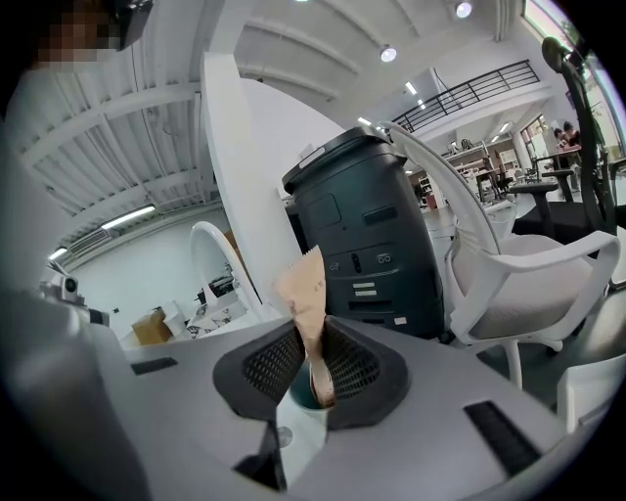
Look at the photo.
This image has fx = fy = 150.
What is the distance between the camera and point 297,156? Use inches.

approx. 71.7 inches

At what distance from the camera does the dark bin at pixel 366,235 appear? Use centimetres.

approx. 54.4 centimetres

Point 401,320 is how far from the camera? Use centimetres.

approx. 55.5 centimetres

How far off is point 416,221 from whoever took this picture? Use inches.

approx. 18.7 inches

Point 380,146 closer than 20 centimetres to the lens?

no

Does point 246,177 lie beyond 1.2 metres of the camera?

no

